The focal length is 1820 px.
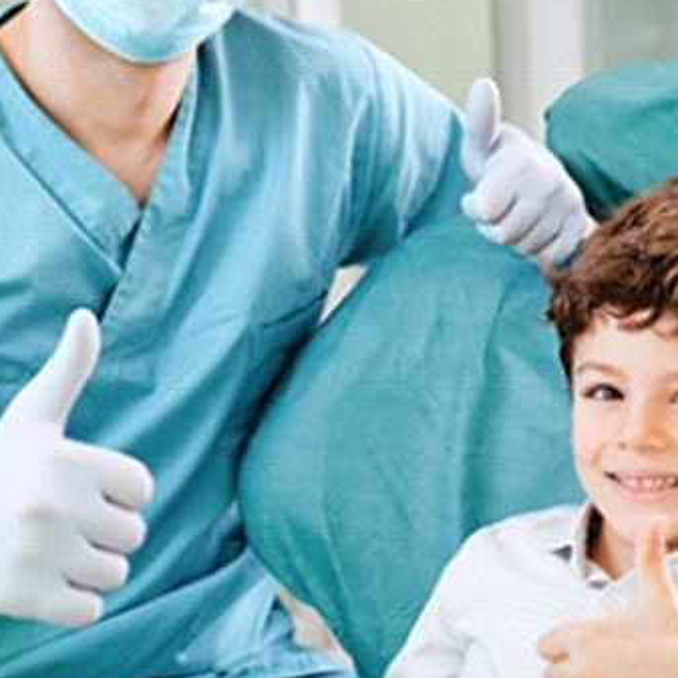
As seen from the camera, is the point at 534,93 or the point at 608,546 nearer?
the point at 608,546

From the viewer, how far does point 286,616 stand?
5.59ft

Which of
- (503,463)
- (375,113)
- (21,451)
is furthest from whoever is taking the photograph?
(375,113)

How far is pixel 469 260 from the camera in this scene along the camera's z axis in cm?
148

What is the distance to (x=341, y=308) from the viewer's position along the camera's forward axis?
153cm

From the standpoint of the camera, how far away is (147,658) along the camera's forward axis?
155 cm

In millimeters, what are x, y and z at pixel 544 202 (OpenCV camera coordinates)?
(164, -109, 1453)

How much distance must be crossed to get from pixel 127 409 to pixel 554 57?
206 cm

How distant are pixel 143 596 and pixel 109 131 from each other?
40 centimetres

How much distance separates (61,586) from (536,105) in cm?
244

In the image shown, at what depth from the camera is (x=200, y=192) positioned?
159 centimetres

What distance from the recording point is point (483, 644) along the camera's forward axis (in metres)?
1.26

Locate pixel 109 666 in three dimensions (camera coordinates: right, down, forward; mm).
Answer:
(-194, 277, 1534)

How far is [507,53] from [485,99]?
1.91m

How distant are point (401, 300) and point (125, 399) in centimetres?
26

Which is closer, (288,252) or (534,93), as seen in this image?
(288,252)

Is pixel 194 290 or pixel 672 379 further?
pixel 194 290

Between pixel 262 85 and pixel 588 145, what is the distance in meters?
0.32

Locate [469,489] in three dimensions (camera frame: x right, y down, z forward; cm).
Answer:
(10, 12, 140)

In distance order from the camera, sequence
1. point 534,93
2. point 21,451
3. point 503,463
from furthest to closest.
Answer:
point 534,93 → point 503,463 → point 21,451

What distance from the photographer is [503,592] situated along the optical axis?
4.19 feet

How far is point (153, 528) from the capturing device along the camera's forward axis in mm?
1551

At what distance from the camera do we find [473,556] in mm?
1320
